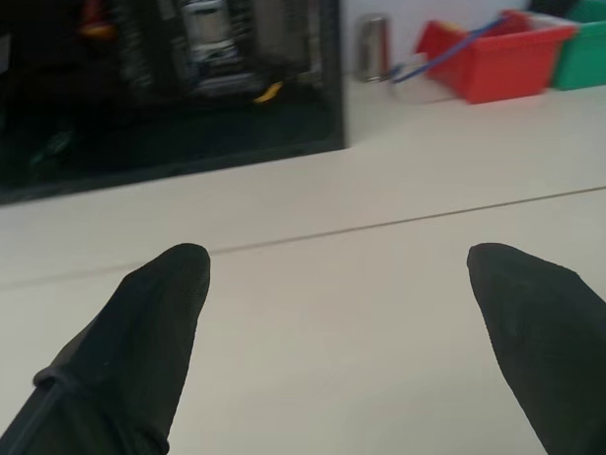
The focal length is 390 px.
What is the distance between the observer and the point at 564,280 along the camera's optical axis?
0.242ft

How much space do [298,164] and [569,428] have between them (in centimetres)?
35.4

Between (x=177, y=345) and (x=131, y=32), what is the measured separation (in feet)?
1.39

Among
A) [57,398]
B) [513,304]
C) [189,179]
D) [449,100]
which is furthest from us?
[449,100]

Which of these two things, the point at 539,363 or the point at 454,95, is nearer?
the point at 539,363

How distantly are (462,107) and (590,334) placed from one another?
48.8 cm

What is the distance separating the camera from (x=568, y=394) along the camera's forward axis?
0.06 metres

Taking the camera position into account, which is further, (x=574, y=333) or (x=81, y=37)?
(x=81, y=37)

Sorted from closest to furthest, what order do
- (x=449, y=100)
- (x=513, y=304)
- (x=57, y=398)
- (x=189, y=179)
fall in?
(x=57, y=398) → (x=513, y=304) → (x=189, y=179) → (x=449, y=100)

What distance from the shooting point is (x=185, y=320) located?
0.270 feet

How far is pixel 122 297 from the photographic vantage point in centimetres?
7.0

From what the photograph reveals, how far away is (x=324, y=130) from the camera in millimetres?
410

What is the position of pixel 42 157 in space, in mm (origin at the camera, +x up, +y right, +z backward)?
(72, -267, -399)

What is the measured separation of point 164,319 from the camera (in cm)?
7.2

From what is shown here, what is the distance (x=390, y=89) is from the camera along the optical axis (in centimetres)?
56.4

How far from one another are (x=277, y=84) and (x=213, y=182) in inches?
5.98

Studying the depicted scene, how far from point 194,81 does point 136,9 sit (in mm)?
88

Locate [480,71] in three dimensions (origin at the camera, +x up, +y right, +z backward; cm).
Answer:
(19.2, 21.8, -47.4)

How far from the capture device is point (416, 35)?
0.62 meters

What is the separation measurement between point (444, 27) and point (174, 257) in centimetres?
59.8

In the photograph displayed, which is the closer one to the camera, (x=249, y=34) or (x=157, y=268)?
(x=157, y=268)

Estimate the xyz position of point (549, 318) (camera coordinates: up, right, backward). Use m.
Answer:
(-0.016, 0.044, -0.069)

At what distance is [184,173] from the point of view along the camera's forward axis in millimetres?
390
